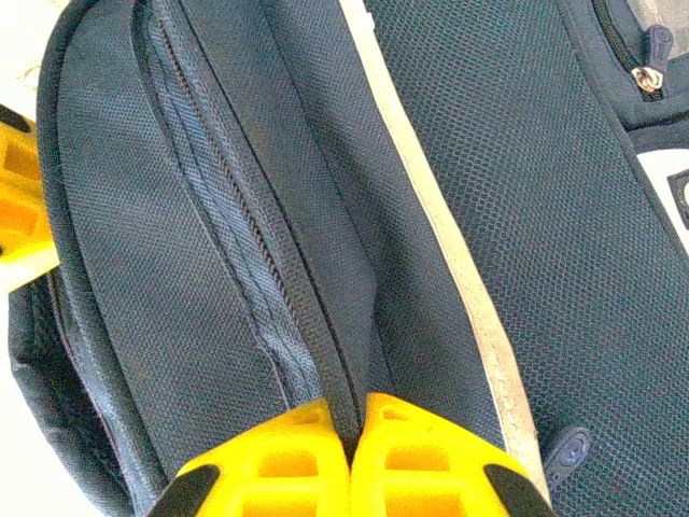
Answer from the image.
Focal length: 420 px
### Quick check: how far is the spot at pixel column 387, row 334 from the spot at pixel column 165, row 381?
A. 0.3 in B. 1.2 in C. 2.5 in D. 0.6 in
C. 2.5 in

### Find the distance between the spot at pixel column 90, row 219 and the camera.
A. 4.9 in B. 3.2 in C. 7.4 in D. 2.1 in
A. 4.9 in

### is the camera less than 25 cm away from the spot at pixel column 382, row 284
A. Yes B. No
A. Yes

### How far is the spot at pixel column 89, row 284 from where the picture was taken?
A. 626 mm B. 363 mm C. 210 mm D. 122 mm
D. 122 mm

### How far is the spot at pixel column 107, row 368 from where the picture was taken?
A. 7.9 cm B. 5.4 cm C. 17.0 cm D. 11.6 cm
D. 11.6 cm

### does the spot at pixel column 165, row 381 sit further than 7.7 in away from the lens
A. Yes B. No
B. No

